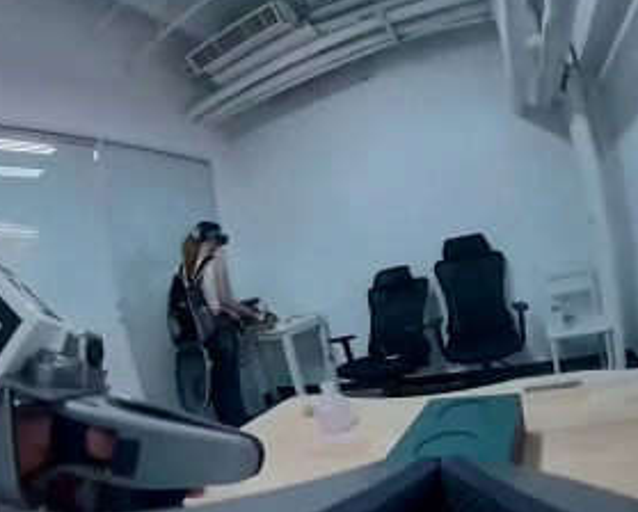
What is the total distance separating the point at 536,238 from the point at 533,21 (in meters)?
1.595

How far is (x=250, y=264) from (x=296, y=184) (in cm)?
89.7

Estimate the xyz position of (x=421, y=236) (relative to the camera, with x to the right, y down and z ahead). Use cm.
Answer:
(78.3, -16.1, 260.6)

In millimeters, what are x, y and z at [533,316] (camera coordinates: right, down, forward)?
(1540, 436, 2145)

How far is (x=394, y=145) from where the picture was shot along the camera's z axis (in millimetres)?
2722

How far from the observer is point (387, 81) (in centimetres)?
275.6

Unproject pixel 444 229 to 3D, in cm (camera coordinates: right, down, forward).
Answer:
(93.8, -21.4, 250.8)

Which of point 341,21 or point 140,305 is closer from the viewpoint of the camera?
point 341,21

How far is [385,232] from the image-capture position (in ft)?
9.080

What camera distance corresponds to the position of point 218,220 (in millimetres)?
3549

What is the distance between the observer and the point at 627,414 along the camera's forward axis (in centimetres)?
33.8

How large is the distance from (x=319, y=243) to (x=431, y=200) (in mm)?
1053

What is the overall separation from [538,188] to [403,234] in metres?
1.101

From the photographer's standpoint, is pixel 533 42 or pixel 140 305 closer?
pixel 533 42

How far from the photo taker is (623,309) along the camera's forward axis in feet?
5.626

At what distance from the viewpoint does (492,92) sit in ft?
7.535

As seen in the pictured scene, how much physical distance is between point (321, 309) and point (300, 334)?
0.326 m

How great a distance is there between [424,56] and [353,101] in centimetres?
70.8

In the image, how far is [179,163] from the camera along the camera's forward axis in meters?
3.220

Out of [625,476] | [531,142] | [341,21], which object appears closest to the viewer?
[625,476]

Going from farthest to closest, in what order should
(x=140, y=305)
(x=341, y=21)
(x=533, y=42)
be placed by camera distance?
(x=140, y=305) > (x=341, y=21) > (x=533, y=42)

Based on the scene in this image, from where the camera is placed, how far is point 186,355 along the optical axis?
244.1cm

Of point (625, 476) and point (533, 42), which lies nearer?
point (625, 476)
